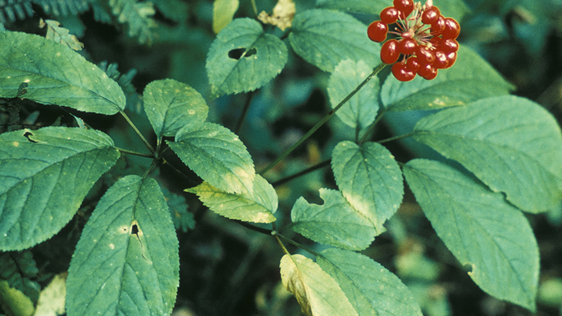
What's the depth of the cluster of red berry at (x=415, y=39) in this frame?
around 0.302m
what is distance between the broad green leaf at (x=34, y=72) and the plant stem at (x=322, y=119)
around 0.162m
I'd like to know the width of the cluster of red berry at (x=415, y=39).
around 0.048m
